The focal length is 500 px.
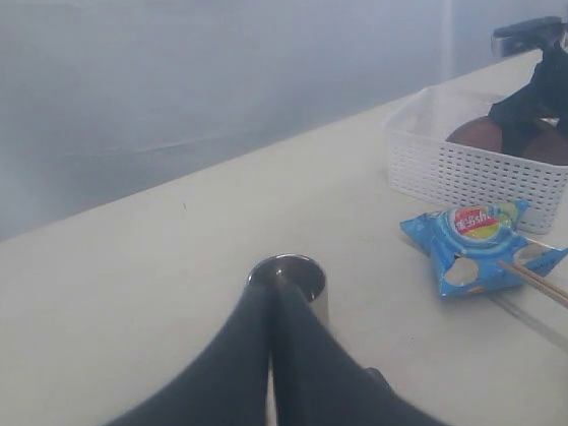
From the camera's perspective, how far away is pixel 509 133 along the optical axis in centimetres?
54.7

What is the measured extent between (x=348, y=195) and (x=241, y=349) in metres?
0.569

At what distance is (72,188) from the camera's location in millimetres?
803

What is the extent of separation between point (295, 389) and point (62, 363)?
458 mm

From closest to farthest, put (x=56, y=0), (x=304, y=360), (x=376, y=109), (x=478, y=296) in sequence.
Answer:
(x=304, y=360)
(x=478, y=296)
(x=56, y=0)
(x=376, y=109)

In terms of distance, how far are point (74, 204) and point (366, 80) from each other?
609 millimetres

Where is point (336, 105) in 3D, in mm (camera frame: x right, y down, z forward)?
(107, -218, 1008)

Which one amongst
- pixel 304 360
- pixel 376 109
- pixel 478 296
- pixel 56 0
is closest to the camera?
pixel 304 360

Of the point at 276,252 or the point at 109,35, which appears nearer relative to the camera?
the point at 276,252

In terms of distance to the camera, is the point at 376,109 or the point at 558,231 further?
the point at 376,109

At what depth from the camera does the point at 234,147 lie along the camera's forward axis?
0.925m

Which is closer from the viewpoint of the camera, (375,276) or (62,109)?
(375,276)

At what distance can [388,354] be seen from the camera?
1.428 ft

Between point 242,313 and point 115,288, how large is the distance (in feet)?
1.581

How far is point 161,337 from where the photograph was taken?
1.564ft

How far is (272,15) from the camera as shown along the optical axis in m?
0.846

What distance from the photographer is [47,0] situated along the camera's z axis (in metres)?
0.666

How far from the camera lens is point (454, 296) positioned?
0.484 metres

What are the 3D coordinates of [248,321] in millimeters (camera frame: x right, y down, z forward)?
(-7, 20, 94)

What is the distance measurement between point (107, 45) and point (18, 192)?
10.30 inches

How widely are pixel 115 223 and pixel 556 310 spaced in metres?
0.503

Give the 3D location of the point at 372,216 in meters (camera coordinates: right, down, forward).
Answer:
(0.106, 0.004, 0.601)

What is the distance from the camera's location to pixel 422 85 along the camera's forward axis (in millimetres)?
1133
